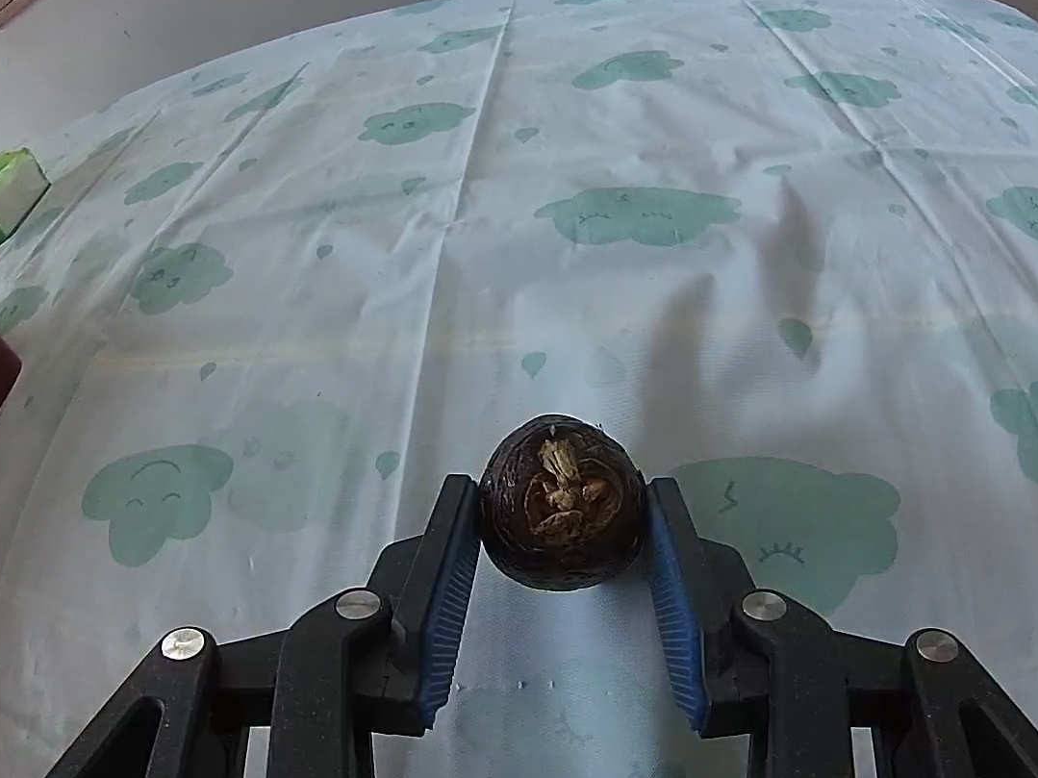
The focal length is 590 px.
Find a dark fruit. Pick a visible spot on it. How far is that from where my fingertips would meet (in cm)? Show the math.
Where the fingertips would meet: at (561, 502), depth ≈ 12.9 cm
Dark fruit: at (563, 514), depth ≈ 10.8 cm
Ahead = object depth - fingertip depth = 10.8 - 12.9 = -2.1 cm
Right of the fingertips ≈ 0.0 cm
Down from the fingertips ≈ -0.3 cm
Total distance = √(ahead² + right² + down²) = √((-2.1)² + 0.0² + (-0.3)²) = 2.1 cm
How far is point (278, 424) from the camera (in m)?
0.168
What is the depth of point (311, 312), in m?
0.201
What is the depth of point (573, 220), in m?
0.213
